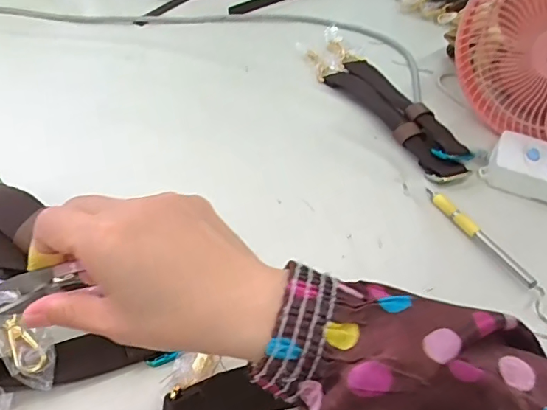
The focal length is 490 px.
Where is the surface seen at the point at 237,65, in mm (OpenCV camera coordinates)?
(-46, -180, 631)

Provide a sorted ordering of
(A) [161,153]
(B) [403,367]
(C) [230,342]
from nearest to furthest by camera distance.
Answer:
(B) [403,367], (C) [230,342], (A) [161,153]

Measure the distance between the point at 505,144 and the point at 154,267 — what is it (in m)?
0.45

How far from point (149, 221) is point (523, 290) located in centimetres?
33.2

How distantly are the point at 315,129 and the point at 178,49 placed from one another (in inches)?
9.39

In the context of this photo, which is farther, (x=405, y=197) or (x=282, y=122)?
(x=282, y=122)

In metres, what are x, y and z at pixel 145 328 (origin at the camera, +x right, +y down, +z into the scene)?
(-0.059, 0.057, 0.227)

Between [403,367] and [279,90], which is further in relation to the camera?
[279,90]

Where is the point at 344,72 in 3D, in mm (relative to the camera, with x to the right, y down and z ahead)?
(95, -176, 652)

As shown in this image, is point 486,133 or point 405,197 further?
point 486,133

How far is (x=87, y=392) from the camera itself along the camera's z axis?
1.060 ft

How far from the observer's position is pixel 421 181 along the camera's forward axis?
51.0 cm

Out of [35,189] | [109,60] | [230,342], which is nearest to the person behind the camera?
[230,342]

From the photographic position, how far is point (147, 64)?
64.7 cm

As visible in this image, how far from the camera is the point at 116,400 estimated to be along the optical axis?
32.2cm

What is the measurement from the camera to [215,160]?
20.26 inches

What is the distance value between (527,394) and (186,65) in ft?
1.81

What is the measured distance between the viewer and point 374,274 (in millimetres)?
421

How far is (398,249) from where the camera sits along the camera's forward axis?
0.44 meters

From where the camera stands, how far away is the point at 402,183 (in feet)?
1.66

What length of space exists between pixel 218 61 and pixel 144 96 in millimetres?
107

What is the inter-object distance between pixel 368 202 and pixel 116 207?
0.30 meters

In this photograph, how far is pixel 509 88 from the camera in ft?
1.89
